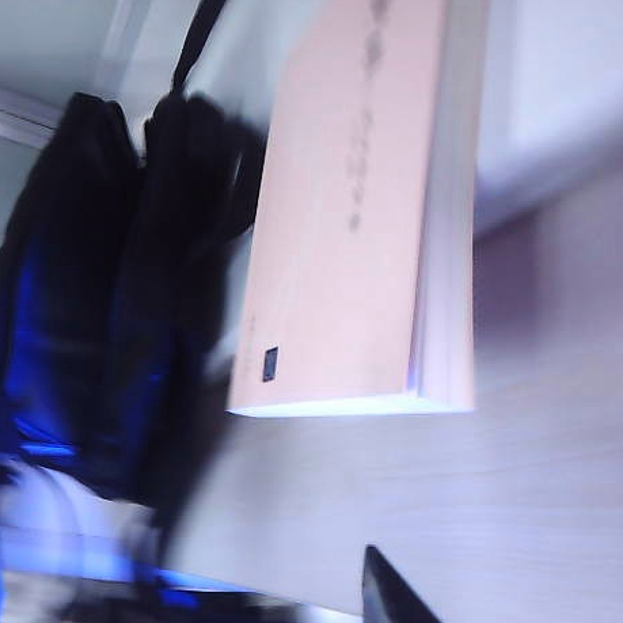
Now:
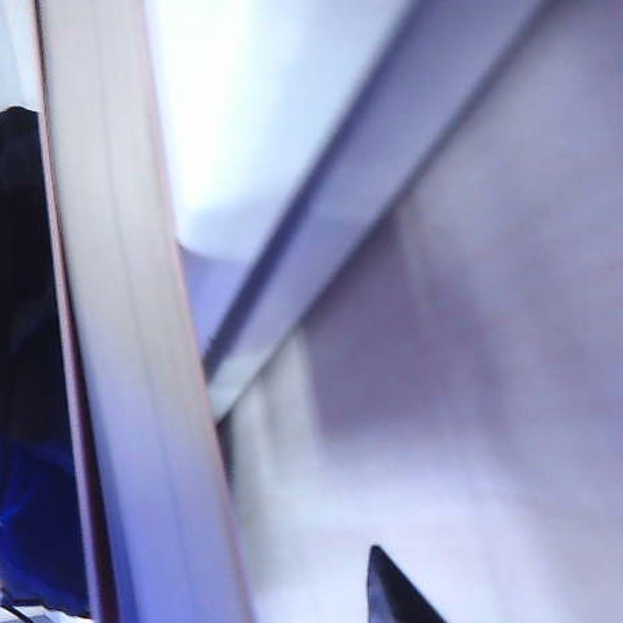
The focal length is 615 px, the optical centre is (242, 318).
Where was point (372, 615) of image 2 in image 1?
on the gripper
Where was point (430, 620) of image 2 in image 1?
on the gripper
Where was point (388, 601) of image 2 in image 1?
on the gripper
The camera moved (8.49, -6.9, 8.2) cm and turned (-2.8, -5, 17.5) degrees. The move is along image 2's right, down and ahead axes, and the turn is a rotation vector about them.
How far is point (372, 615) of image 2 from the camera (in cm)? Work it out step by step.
In image 1: it moves with the camera, so can't triangulate
Depth by eye: about 9.6 cm
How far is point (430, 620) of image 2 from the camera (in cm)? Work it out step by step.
In image 1: it moves with the camera, so can't triangulate
Depth by eye: about 8.0 cm
